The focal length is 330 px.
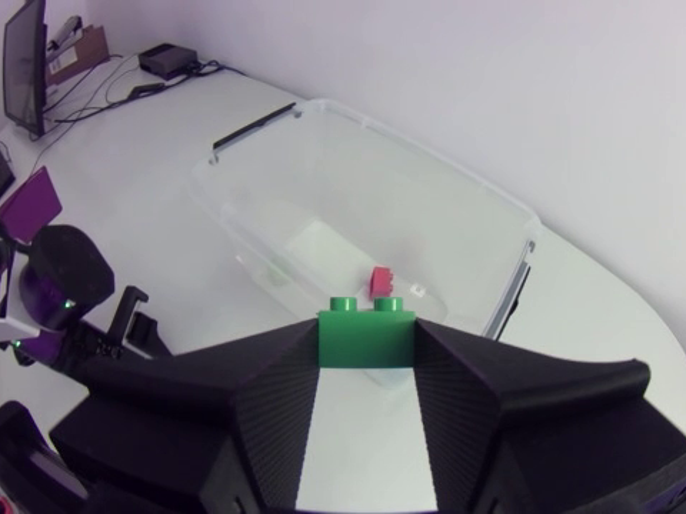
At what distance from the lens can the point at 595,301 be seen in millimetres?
413

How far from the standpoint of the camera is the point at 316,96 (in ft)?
2.172

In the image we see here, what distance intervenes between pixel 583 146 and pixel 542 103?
0.094 metres

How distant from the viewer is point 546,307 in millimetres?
406

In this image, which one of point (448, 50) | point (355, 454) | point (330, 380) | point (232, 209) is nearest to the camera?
point (232, 209)

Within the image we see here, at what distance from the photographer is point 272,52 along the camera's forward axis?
0.643 m

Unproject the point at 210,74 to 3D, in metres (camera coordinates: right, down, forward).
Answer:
(-0.381, -0.499, 0.752)

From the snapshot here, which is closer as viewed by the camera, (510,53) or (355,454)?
(355,454)

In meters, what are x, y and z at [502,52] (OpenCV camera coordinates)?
(0.230, -0.303, 0.368)

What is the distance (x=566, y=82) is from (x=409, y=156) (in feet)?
0.955

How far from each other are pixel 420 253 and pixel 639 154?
0.380m

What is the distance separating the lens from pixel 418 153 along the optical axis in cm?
30.5

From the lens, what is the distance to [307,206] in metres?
0.437

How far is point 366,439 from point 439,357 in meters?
0.287

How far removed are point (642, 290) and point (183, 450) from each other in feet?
2.363

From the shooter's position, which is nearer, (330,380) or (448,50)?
(330,380)

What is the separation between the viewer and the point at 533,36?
1.049ft

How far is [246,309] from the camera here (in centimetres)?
38.1

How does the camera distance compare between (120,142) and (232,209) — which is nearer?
(232,209)

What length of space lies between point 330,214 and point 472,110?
29.5 centimetres

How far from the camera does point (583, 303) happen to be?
1.349 feet

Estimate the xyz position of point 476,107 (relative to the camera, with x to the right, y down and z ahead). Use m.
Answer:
(0.216, -0.245, 0.461)

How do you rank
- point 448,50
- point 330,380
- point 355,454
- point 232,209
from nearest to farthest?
point 232,209 → point 355,454 → point 330,380 → point 448,50
